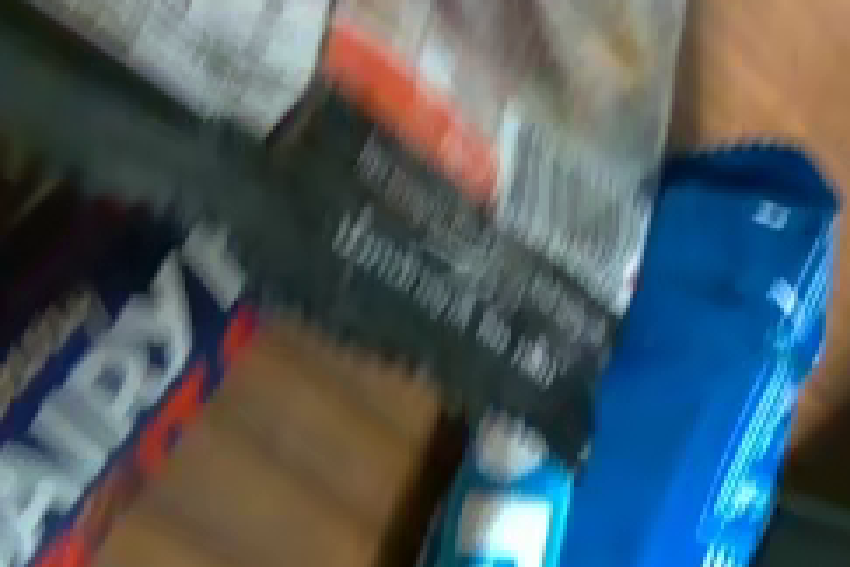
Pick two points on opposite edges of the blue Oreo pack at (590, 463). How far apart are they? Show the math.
Real span ≈ 4.1 cm
Edges: (487, 423), (760, 531)
Span in the image = √((760 − 487)² + (531 − 423)²) = 294 px
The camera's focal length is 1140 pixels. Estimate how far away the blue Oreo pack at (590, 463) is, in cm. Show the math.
Distance = focal length × real span / span in the image = 1140 × 4.1 / 294 = 15.9 cm
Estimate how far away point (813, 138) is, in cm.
23.5
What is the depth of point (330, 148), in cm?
11.4
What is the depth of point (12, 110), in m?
0.089
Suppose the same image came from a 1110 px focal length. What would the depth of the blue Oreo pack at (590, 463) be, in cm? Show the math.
Distance = focal length × real span / span in the image = 1110 × 4.1 / 294 = 15.5 cm
